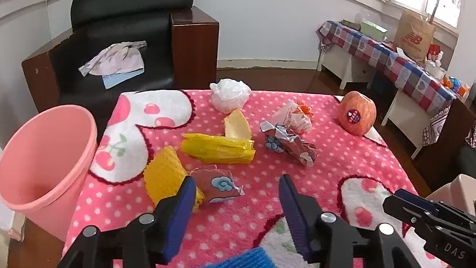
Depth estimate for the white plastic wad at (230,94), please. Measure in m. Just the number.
0.315
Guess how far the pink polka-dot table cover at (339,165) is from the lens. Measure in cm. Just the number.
28.7
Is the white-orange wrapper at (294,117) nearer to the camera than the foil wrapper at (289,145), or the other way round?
foil wrapper
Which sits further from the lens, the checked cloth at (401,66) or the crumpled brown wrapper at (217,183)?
checked cloth
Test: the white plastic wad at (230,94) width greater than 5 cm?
Yep
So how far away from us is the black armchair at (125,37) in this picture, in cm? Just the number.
96.4
